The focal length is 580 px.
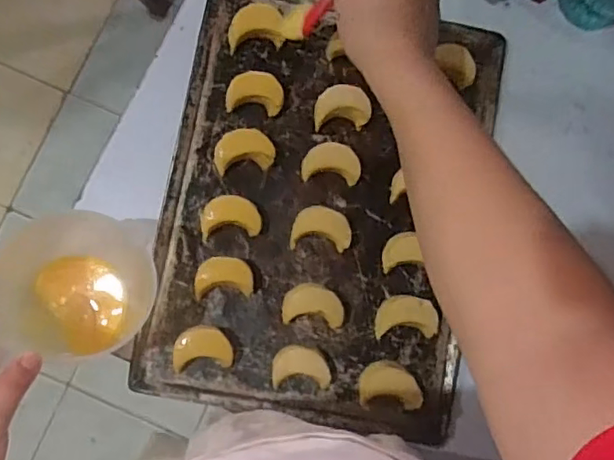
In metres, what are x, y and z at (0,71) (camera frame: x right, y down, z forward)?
(-0.752, -0.388, 1.416)

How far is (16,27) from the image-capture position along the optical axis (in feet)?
4.649

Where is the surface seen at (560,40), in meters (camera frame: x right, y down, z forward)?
(0.284, -0.213, 0.648)

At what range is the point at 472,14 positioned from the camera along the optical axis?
66.1cm

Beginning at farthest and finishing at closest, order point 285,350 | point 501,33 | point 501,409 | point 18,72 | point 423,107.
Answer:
point 18,72
point 501,33
point 285,350
point 423,107
point 501,409

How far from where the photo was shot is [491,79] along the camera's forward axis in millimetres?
644

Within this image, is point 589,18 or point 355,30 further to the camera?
point 589,18

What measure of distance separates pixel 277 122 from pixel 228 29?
0.380 feet

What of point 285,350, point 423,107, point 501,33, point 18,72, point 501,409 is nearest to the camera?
point 501,409

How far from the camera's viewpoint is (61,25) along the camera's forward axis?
1430mm

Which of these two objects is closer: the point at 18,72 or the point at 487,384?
the point at 487,384

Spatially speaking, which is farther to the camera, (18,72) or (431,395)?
(18,72)

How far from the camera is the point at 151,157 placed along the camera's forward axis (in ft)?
2.136

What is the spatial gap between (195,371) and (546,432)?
37.7 centimetres

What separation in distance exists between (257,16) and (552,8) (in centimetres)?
33.9

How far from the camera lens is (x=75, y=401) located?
132.2 cm

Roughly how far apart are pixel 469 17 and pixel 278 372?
1.474ft

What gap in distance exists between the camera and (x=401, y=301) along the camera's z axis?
605 millimetres

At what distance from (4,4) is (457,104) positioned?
4.604 feet

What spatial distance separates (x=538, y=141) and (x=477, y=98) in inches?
3.26

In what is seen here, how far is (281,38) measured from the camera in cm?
62.6

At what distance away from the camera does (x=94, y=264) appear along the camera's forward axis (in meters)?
0.584

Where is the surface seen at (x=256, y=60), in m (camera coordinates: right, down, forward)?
(-0.056, -0.189, 0.641)
